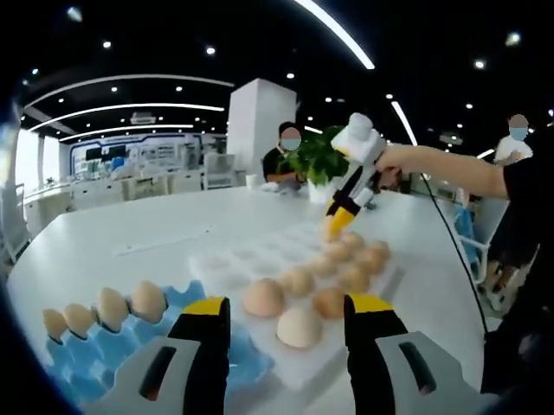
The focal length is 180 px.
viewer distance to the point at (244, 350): 11.8 centimeters.
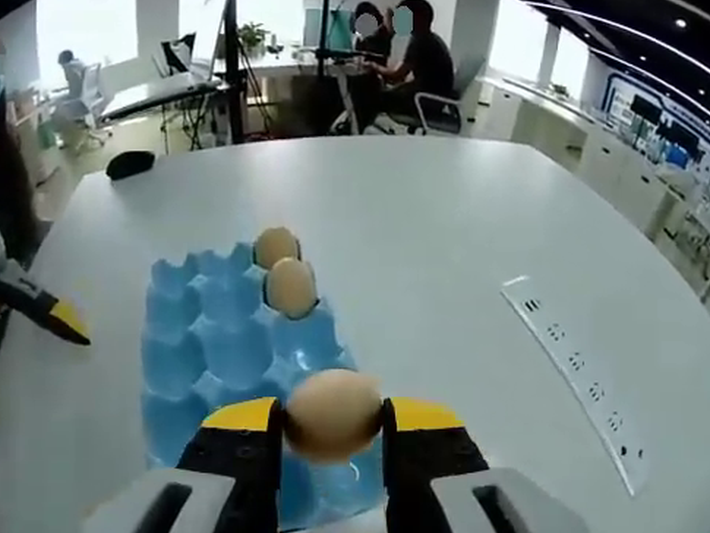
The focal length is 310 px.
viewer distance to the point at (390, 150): 57.4 centimeters.
